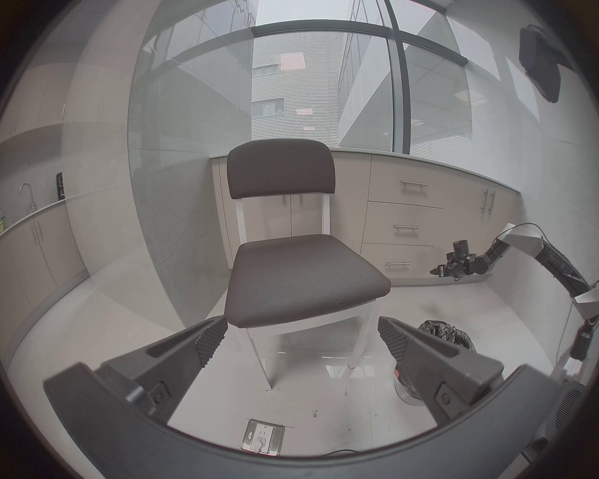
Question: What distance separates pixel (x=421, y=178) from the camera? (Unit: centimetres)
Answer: 65.3

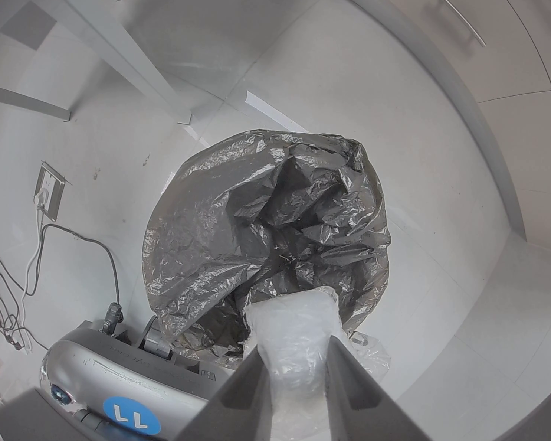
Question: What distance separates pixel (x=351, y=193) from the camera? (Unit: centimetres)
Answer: 13.5

